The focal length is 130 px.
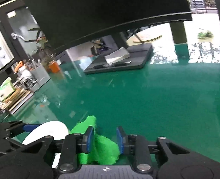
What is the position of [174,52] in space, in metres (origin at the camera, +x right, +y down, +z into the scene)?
(0.197, -0.114, 0.358)

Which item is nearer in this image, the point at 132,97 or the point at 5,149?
the point at 5,149

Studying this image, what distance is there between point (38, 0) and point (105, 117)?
493 mm

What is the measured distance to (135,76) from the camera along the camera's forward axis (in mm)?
333

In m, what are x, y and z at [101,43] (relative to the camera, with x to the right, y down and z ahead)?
(-0.124, -0.731, 2.017)

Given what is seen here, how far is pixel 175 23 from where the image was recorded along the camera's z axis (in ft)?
1.555

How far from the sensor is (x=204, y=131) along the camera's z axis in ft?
0.470

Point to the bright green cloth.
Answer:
(101,147)

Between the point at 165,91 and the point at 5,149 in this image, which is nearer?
the point at 5,149

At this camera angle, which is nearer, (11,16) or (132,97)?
(132,97)

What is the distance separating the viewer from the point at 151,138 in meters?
0.175

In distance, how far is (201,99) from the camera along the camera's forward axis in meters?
0.189

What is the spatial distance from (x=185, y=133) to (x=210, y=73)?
0.542 ft

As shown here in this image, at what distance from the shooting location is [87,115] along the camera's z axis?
0.907 ft

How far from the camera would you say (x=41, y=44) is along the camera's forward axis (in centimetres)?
68.3

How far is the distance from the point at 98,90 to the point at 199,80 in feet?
0.805

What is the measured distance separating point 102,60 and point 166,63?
241 mm

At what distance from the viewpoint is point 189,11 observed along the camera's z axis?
8.67 inches
